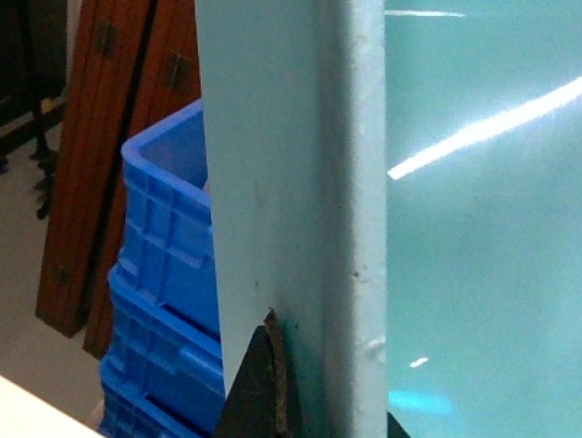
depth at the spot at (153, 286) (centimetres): 57.3
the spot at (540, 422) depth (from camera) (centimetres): 18.4
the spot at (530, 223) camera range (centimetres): 17.7
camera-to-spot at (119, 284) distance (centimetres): 58.0
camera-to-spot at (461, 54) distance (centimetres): 17.2
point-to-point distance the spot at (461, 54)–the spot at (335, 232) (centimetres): 12.8
